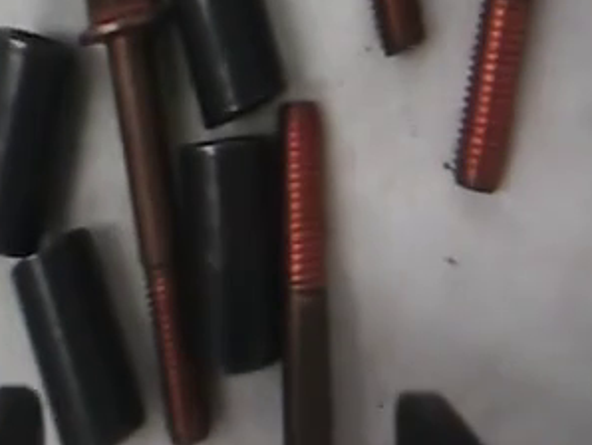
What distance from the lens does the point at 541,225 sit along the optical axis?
15.8 cm

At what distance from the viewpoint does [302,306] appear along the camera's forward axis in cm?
16.3

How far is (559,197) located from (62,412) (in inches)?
3.57

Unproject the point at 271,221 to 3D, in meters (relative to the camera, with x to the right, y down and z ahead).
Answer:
(-0.004, 0.000, 0.164)

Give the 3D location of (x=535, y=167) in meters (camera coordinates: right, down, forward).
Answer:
(0.037, -0.009, 0.157)

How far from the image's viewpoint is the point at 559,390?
16.3cm

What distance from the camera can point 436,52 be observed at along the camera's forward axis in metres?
0.159

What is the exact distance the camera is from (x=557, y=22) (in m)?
0.153

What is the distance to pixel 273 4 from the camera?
164 millimetres

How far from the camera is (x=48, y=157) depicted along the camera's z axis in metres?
0.177

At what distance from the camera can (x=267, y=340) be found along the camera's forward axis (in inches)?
6.56

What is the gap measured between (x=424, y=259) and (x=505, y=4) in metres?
0.042

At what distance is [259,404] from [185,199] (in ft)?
0.128

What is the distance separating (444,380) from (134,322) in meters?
0.058

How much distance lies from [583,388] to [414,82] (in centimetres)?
5.5

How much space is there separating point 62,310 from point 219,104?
0.046 m

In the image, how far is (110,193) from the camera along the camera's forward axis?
18.1 cm

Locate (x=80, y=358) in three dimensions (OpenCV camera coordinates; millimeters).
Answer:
(-37, 24, 173)
